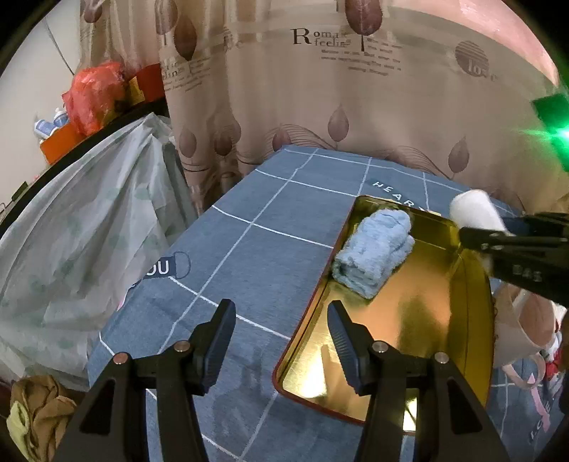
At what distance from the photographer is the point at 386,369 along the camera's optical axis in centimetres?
6.0

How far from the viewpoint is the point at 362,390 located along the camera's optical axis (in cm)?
6.2

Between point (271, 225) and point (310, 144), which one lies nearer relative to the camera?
point (271, 225)

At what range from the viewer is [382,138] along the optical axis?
15.37 inches

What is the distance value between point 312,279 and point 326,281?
0.112 feet

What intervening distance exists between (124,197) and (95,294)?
0.30 m

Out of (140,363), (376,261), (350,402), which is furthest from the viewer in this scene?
(376,261)

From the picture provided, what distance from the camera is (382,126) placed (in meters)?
0.37

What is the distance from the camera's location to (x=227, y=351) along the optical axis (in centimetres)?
18.4

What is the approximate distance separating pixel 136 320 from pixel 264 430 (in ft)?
0.60

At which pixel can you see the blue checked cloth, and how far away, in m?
[249,249], 0.273 m

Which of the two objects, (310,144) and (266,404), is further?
(310,144)

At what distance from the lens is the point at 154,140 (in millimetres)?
513

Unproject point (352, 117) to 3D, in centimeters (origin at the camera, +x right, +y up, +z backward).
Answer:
(15.2, 27.0, -38.7)

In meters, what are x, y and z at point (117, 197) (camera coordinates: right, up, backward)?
(-0.452, 0.132, -0.470)

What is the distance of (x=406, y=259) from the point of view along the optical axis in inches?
9.29

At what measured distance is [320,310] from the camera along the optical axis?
203 millimetres

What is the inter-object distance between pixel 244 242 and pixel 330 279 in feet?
0.39
